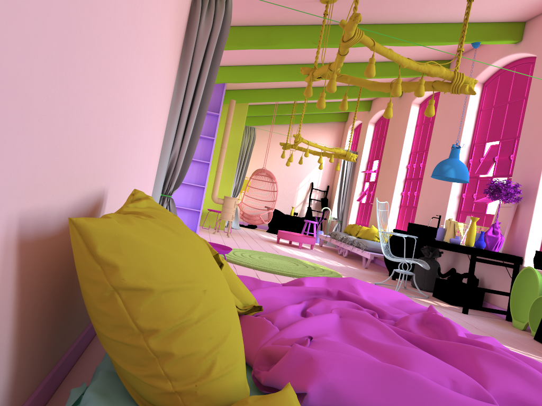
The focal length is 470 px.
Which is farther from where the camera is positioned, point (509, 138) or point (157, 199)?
point (509, 138)

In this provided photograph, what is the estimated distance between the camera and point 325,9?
5439mm

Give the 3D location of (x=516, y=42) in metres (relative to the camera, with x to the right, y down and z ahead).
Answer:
(3.55, -2.41, 6.78)

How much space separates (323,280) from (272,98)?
25.8 feet

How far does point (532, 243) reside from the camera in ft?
19.2

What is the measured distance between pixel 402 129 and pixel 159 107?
7888mm

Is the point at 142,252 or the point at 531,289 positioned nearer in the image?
the point at 142,252

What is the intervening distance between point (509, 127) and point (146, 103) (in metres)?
6.01

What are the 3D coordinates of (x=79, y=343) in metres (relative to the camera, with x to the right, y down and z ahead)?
(-0.87, 0.62, 2.14)

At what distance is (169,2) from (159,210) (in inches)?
71.1

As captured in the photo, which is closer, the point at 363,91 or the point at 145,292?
the point at 145,292

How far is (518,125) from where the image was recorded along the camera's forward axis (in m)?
6.79

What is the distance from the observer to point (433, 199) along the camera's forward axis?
27.5 feet

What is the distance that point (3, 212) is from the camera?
1.04 metres

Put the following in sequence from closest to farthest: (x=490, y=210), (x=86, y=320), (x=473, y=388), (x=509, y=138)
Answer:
(x=473, y=388) < (x=86, y=320) < (x=509, y=138) < (x=490, y=210)

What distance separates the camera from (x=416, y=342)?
2134 millimetres

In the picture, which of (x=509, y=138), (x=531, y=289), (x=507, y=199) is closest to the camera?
(x=531, y=289)

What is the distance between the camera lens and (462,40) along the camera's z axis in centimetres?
461

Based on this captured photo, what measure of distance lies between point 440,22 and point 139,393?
6.64 m

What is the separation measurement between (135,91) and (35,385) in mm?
1431

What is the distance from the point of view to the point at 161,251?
130 centimetres

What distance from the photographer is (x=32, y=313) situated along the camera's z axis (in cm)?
139

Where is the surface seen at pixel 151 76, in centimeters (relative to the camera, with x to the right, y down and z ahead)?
(-72, -79, 280)
